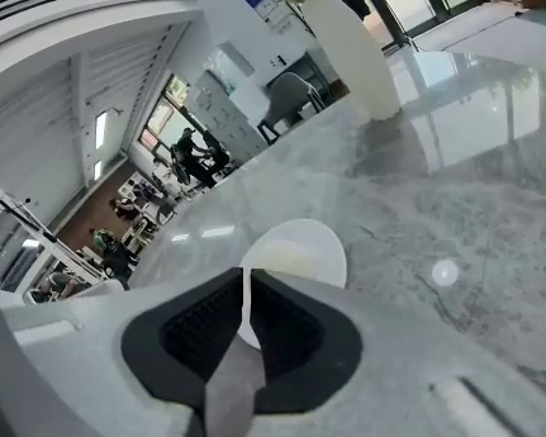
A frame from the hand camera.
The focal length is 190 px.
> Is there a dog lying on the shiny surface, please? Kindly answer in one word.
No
> depth from camera for the surface at (316, 65)
In m, please.
2.14 m
> If I drew a straight line from the plate located at (300, 250) to the surface at (404, 128), how long would it be (m)?
0.22 m
> What's the range from the camera to the plate located at (300, 250) (m)?
0.24 m
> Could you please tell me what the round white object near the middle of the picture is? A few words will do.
A white plate
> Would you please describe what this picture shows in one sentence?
A tilted view from a gripper shows its black fingers in front of a white plate on a glossy grey marbled surface, with people and a grey chair in a bright room in the background.
> Range to the surface at (199, 250) (m)?
0.43 m
